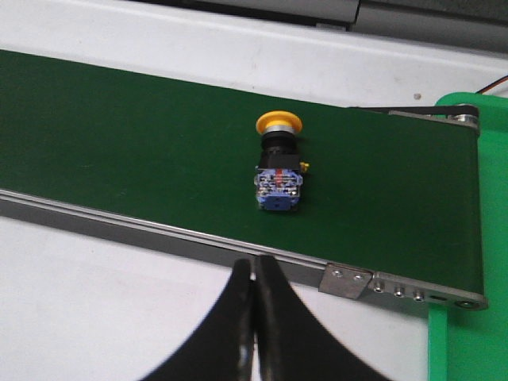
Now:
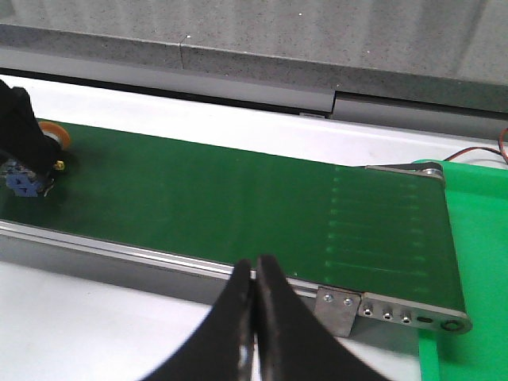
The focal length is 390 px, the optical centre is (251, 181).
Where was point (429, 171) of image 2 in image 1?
[462, 117]
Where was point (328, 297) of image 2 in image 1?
[337, 273]
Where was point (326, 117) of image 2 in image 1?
[347, 28]
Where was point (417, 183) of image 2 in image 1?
[448, 133]
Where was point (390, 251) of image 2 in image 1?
[409, 220]
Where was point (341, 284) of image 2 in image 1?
[352, 260]
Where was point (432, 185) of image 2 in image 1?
[465, 135]
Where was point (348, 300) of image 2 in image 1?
[359, 277]
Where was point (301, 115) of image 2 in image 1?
[317, 27]
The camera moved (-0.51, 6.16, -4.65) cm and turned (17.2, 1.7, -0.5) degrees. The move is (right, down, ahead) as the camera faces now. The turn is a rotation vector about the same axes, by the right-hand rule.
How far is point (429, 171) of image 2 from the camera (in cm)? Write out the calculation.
Match in image 1: (462, 117)
Lens distortion: small
Without the rotation = (462, 117) rotated by (-17.2, -1.7, 0.5) degrees = (447, 237)
Disparity in y = 237 − 171 = 66 px
Pixels from centre = 237 − 181 = 56 px
Depth = (focal length × move down − pixels from centre × move ahead) / disparity = (390 × 6.16 − 56 × (-4.65)) / 66 = (2402.4 − (-260.4)) / 66 = 2662.8 / 66 = 40.3 cm
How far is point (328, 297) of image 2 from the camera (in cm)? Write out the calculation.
Match in image 1: (337, 273)
Lens distortion: small
Without the rotation = (337, 273) rotated by (-17.2, -1.7, 0.5) degrees = (334, 410)
Disparity in y = 410 − 297 = 113 px
Pixels from centre = 410 − 181 = 229 px
Depth = (focal length × move down − pixels from centre × move ahead) / disparity = (390 × 6.16 − 229 × (-4.65)) / 113 = (2402.4 − (-1064.85)) / 113 = 3467.25 / 113 = 30.7 cm
